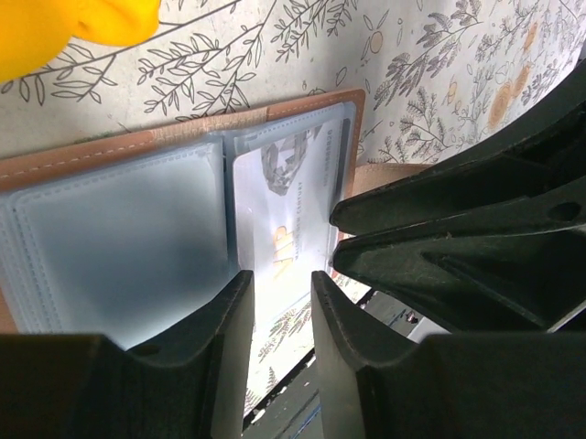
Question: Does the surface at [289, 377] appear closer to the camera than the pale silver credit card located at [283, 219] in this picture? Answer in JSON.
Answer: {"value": false}

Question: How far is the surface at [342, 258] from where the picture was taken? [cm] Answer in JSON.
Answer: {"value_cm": 15.3}

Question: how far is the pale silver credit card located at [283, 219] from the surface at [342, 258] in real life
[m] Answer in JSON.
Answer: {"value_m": 0.031}

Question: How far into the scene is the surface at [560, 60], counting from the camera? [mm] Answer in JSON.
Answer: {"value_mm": 413}

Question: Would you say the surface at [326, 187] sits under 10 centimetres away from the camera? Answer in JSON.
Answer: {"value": false}

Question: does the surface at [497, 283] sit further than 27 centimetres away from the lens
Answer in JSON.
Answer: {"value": false}

